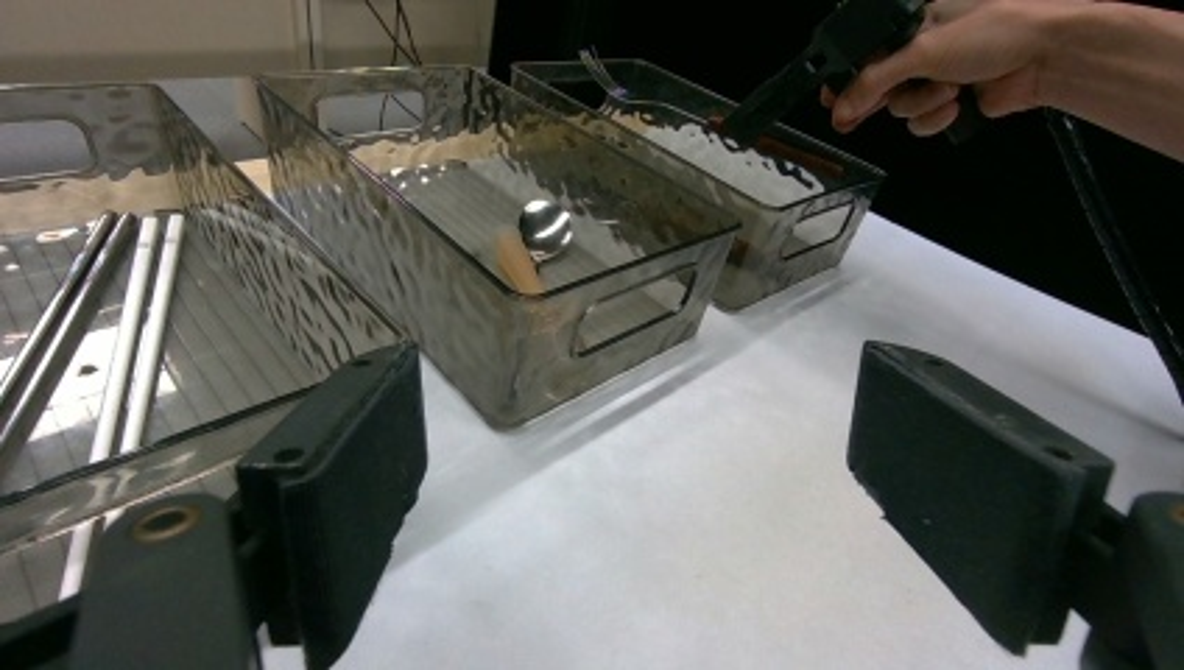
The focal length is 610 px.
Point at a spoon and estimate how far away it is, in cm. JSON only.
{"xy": [545, 219], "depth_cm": 37.9}
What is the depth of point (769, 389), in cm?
33.7
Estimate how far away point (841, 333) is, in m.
0.40
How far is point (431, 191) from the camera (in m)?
0.44
